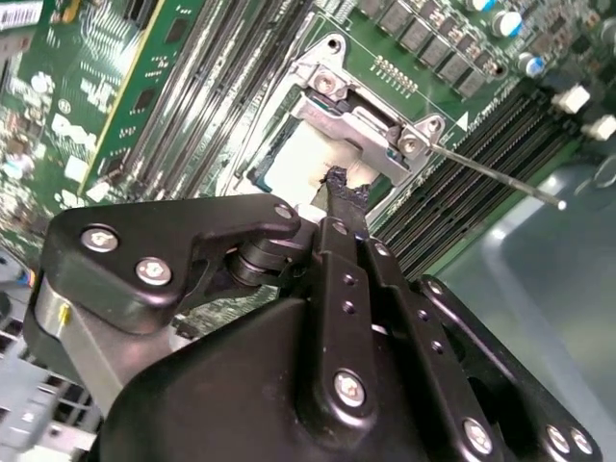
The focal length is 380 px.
How much extra depth does the thin locking lever located at (x=500, y=177) have over the spot at pixel (x=175, y=354)? Give it in metres. Answer: Approx. 0.064 m
How much extra depth does the spot at pixel (x=336, y=234) have over the spot at pixel (x=335, y=343)? Give it in metres. Answer: Approx. 0.046 m
How much extra depth does the spot at pixel (x=393, y=180) have over the spot at pixel (x=236, y=414)? Give it in metres. Answer: Approx. 0.112 m
How much extra depth does the spot at pixel (x=356, y=128) have over the spot at pixel (x=286, y=267)? Give it in metres. Answer: Approx. 0.043 m
Based on this photo, what's the distance between the spot at pixel (x=393, y=180) and the thin locking lever located at (x=500, y=177)? Give it in metres. Answer: Approx. 0.049 m
